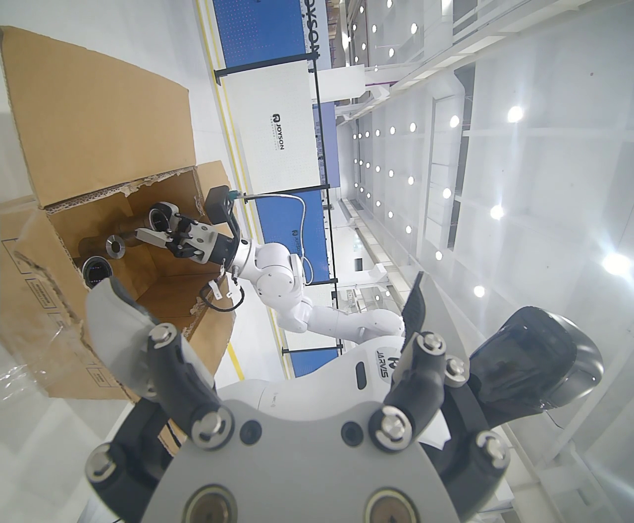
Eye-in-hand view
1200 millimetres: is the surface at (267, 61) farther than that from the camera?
yes

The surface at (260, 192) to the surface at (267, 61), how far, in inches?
54.9 inches

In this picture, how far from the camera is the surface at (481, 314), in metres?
5.128 metres

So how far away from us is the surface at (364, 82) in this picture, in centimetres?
570.2 centimetres

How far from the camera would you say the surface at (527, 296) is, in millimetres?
4219 millimetres

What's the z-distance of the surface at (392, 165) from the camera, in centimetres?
752.2 centimetres

